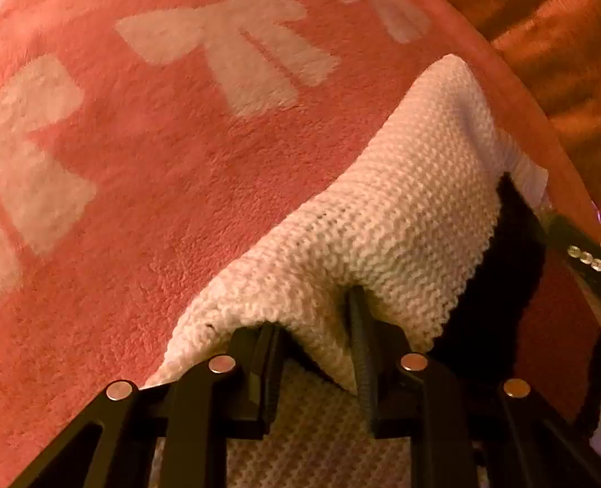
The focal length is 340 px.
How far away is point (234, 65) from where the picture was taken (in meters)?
0.153

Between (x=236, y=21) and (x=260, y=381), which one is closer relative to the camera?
(x=260, y=381)

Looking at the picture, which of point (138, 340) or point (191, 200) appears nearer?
point (138, 340)

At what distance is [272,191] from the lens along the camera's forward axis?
144 mm

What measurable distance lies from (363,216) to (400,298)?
3.2 centimetres

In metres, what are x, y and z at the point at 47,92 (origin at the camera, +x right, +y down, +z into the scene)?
(-0.112, -0.063, 0.110)

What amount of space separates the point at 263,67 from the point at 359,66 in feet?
0.213

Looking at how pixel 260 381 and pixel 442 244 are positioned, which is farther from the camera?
pixel 442 244

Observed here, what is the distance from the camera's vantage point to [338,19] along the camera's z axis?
19.4 centimetres

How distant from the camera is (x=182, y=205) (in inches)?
5.00

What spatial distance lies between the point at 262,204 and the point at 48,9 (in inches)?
6.39

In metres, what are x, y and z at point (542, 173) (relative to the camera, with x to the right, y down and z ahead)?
(0.193, -0.052, 0.223)

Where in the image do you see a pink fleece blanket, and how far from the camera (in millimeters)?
(121,160), 120 millimeters

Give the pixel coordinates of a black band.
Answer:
[512,261]

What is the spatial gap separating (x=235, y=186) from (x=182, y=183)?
0.022 m

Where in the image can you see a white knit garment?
(406, 205)

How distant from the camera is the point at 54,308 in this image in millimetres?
98

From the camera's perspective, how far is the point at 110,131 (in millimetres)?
121

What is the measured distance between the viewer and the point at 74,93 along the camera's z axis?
0.116 metres

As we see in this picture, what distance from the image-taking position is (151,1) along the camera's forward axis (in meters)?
0.142
